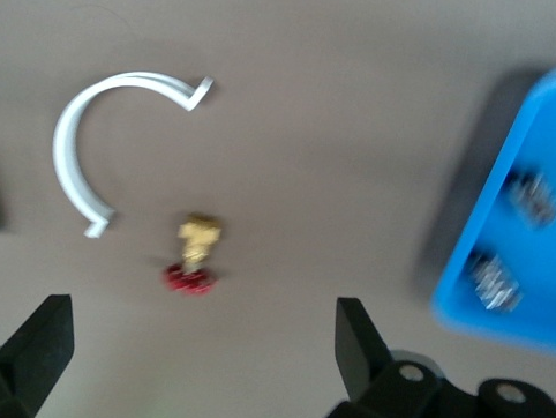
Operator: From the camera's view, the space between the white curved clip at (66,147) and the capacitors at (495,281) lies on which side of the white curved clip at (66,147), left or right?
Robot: right
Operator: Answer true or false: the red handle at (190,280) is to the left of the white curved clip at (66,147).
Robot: false
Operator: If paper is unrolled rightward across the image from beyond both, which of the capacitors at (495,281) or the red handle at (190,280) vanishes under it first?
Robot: the red handle
